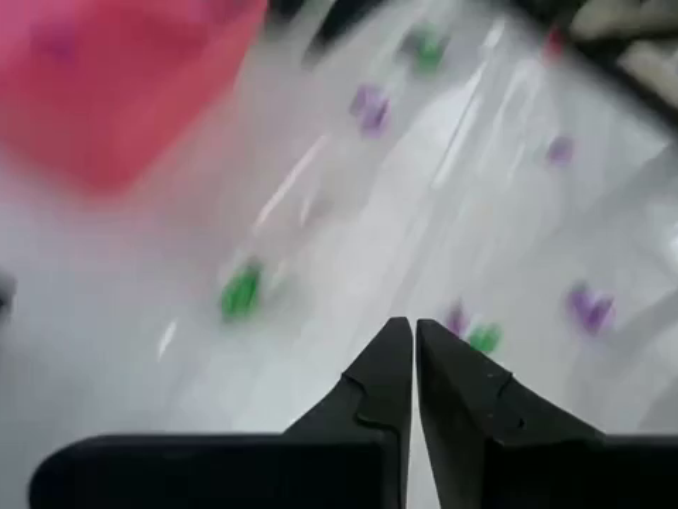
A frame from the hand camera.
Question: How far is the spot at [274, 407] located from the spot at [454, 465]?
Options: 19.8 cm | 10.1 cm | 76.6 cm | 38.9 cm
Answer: 19.8 cm

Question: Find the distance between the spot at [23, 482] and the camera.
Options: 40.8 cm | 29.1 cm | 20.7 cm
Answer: 20.7 cm

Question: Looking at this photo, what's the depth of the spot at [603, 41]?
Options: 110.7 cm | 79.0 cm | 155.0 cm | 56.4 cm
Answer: 56.4 cm

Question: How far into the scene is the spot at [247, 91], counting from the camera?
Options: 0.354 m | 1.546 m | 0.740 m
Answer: 0.354 m

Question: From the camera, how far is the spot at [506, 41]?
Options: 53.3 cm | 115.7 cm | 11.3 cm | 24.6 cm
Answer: 53.3 cm

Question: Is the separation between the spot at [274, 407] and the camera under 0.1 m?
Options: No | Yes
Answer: No

